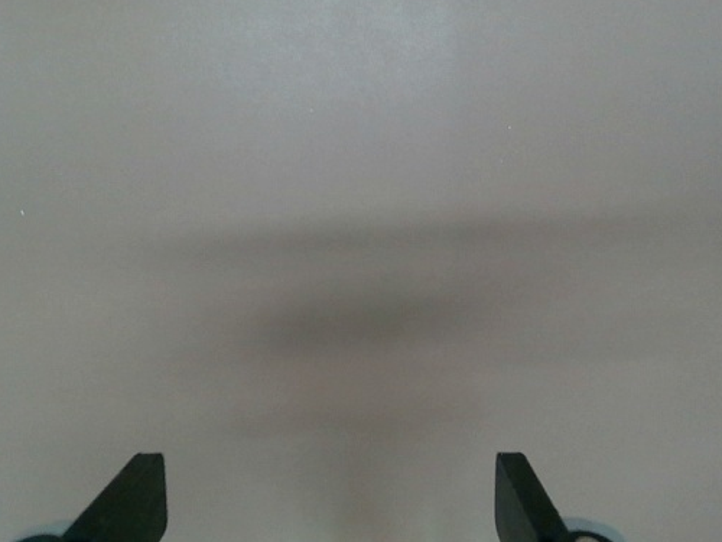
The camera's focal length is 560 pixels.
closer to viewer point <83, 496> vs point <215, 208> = point <215, 208>
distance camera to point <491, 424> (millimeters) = 643
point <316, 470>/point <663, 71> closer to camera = point <663, 71>
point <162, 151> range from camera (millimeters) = 546
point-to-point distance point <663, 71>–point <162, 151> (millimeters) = 495
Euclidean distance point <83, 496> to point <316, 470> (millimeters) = 275
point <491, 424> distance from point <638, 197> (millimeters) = 295
